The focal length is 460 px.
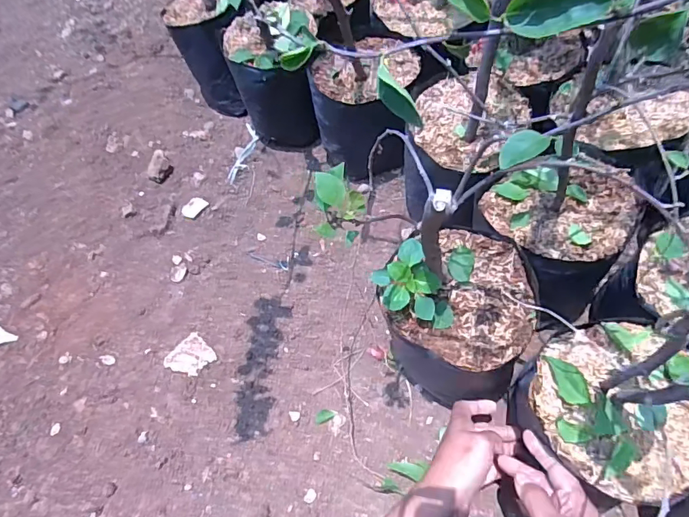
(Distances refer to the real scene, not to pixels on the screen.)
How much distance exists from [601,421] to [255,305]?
1.475 feet

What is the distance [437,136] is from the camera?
1.890 ft

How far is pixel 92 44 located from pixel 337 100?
671mm

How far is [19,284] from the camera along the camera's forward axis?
0.73 m

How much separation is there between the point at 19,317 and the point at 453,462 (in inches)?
26.24

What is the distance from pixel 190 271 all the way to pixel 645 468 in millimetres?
605

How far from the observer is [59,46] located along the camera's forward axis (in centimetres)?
96.8

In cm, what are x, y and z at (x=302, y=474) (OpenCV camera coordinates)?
(-5.0, 25.7, 55.2)

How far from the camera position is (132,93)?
893 mm

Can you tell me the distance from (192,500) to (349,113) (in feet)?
1.72

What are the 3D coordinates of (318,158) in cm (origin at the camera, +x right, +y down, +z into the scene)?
(-4.5, -17.0, 78.2)

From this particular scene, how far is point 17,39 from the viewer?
3.226ft

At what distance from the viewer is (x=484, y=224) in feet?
1.63

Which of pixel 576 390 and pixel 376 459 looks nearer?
pixel 576 390

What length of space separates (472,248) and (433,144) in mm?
159

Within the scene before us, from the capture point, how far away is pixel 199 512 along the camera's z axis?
0.54 m

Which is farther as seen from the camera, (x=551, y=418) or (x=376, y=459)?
(x=376, y=459)

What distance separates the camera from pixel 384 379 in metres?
0.60

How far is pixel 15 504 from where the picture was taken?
0.57 m

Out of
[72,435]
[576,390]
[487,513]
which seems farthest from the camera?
[72,435]

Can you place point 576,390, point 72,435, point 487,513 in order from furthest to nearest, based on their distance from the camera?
1. point 72,435
2. point 487,513
3. point 576,390

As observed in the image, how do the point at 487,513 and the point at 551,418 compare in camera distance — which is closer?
the point at 551,418

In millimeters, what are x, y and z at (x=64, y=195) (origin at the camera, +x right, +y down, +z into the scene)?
(-484, -109, 792)
